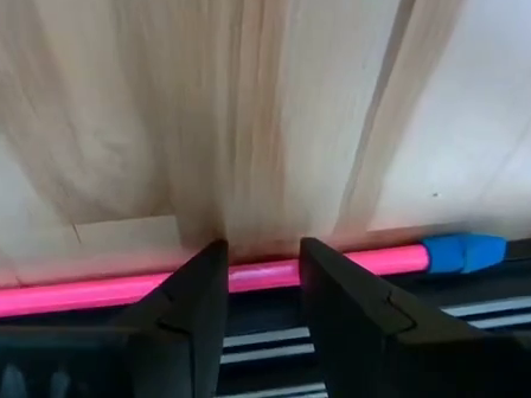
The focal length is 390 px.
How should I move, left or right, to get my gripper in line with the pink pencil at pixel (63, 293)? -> Should be left.
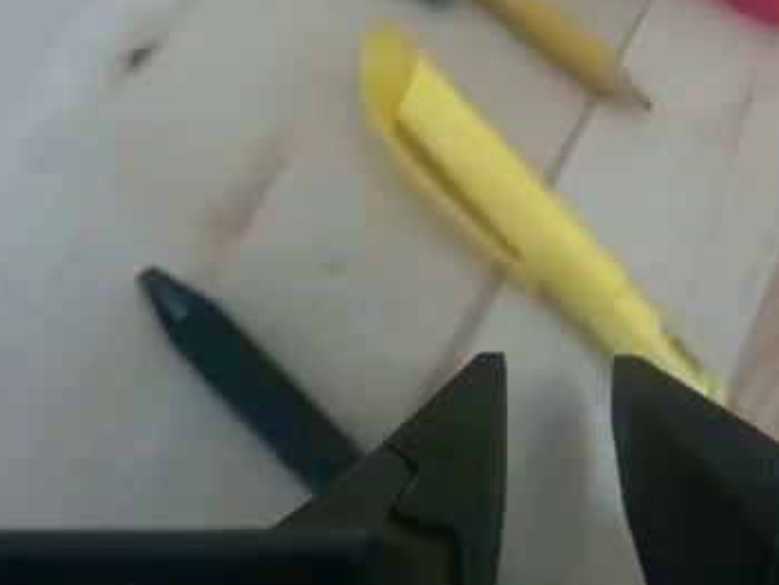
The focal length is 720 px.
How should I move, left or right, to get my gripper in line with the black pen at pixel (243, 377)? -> Should be left.
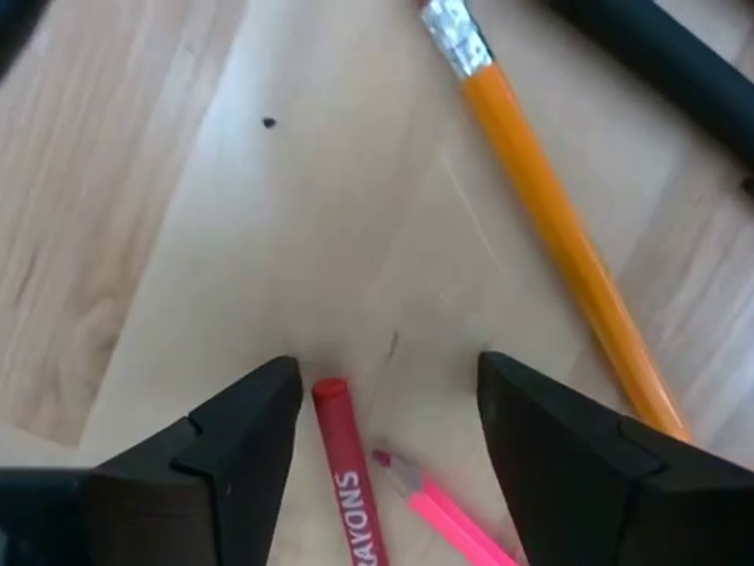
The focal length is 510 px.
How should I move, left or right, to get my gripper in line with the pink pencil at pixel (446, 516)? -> Should be right.
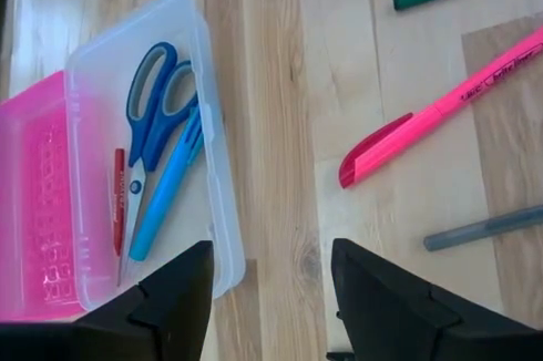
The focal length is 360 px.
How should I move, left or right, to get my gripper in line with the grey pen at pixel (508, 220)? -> Should be right.
